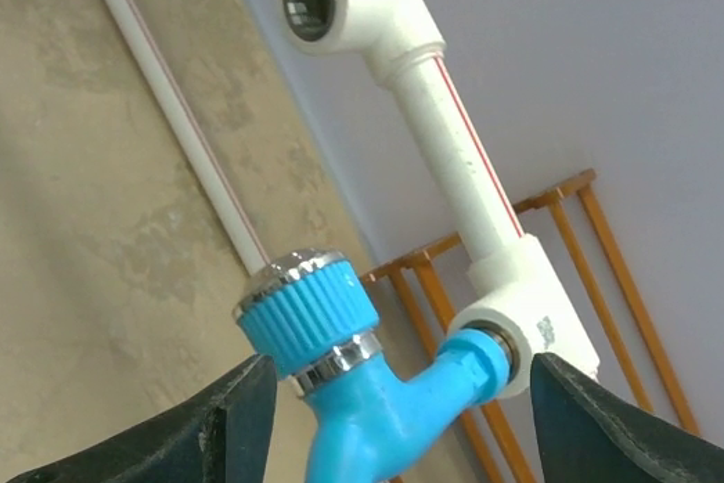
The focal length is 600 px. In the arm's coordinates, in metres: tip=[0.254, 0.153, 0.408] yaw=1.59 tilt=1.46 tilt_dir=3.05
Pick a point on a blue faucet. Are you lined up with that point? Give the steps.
Blue faucet: pixel (306, 316)
Where the gripper would land if lowered straight down: (333, 391)
Gap right in the picture ≈ -0.014 m
Gap up in the picture ≈ 0.017 m
Picture right, in the arm's axes = (cos(yaw), sin(yaw)) = (cos(1.59), sin(1.59)) = (-0.019, 1.000)
Picture up, in the arm's axes = (-sin(yaw), cos(yaw)) = (-1.000, -0.019)
Move = gap right * picture right + gap up * picture up = -0.014 * (-0.019, 1.000) + 0.017 * (-1.000, -0.019) = (-0.017, -0.014) m
Target = tip + move = (0.254, 0.153) + (-0.017, -0.014) = (0.237, 0.139) m
Distance to move = sqrt((-0.017)^2 + (-0.014)^2) = 0.022 m
Lined up (within 0.02 m)? 0.022 >= 0.02, so no
